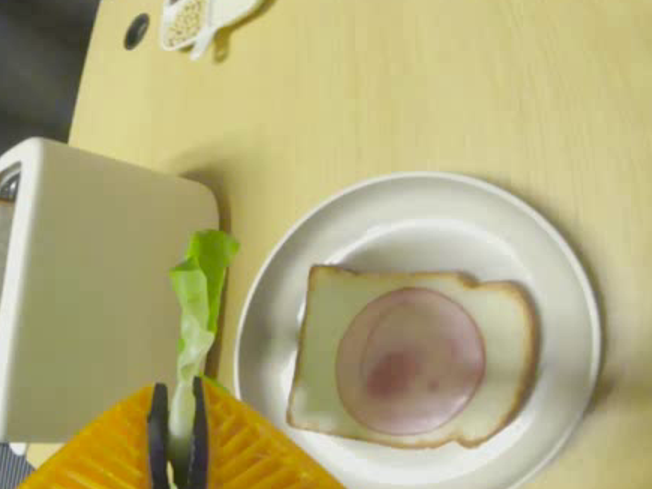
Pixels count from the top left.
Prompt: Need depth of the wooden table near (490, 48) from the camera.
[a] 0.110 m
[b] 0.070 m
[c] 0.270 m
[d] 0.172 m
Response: c

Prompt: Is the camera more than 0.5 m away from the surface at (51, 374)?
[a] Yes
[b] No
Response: b

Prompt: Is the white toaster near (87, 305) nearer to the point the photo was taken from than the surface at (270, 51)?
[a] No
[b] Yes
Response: b

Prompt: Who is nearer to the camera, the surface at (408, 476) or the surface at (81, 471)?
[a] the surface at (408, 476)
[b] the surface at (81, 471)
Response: b

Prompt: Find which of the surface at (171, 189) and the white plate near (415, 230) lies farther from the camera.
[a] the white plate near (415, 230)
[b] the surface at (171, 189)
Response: b

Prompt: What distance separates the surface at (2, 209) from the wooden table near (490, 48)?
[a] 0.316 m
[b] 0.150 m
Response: a

